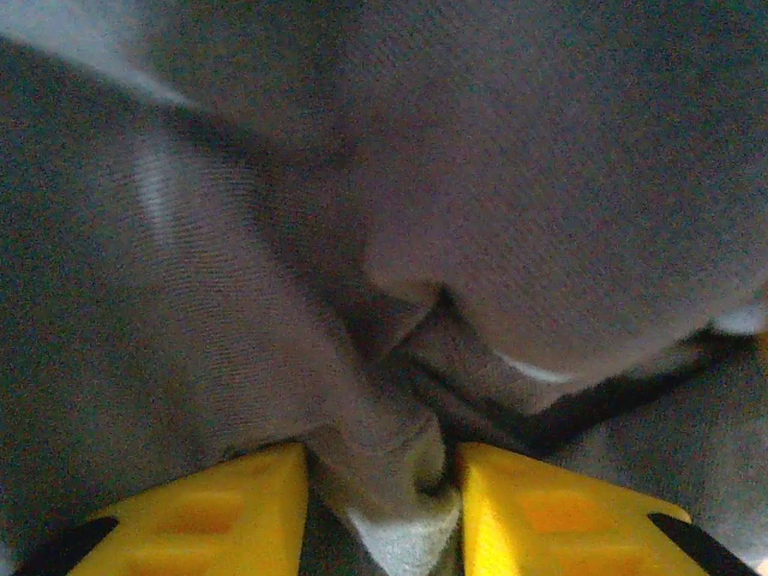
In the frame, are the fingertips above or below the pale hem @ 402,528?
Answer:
Above.
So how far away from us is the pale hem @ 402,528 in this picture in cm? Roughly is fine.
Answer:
Around 8 centimeters.
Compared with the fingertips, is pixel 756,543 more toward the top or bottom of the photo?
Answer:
Bottom.
